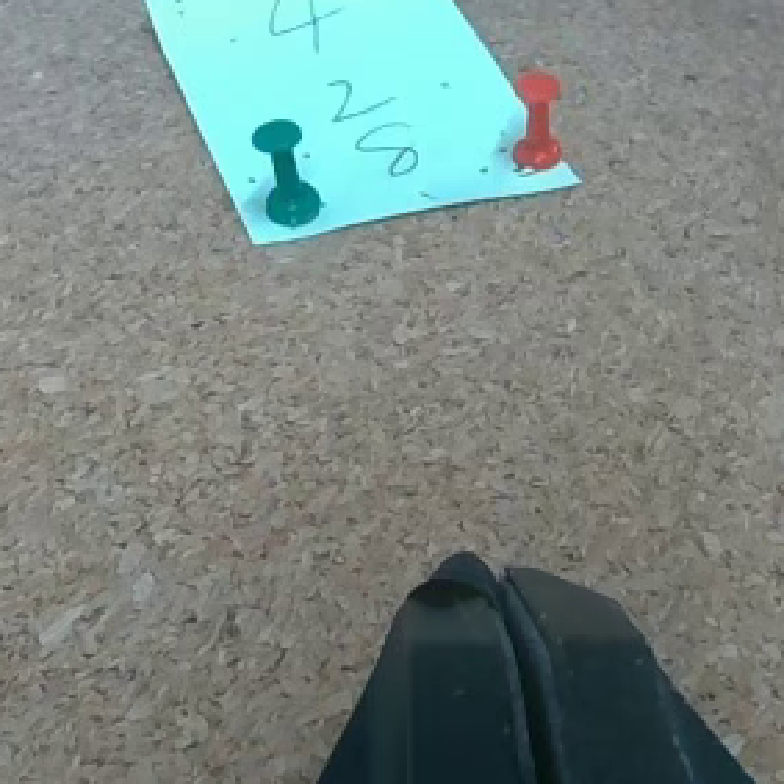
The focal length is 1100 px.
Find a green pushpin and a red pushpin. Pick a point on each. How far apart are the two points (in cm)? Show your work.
Green pushpin: at (283, 170), depth: about 15.1 cm
Red pushpin: at (538, 123), depth: about 15.9 cm
Offset across the image: about 3.8 cm
Depth offset = 15.9 - 15.1 = 0.8 cm
Total distance = sqrt(offset across the image^2 + depth offset^2) = sqrt(3.8^2 + 0.8^2) = 3.9 cm
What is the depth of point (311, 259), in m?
0.147
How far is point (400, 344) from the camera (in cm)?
13.6
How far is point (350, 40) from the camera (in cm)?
19.0
